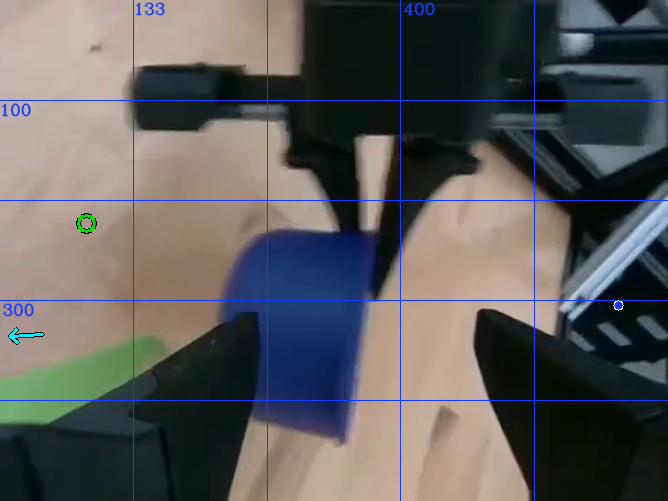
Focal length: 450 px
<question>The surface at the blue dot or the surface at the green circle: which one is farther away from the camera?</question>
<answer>the surface at the blue dot</answer>
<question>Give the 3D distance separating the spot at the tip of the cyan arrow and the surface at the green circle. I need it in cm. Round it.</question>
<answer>About 6 centimeters apart.</answer>
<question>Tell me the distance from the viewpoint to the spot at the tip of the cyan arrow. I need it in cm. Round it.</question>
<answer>It's about 19 centimeters away.</answer>
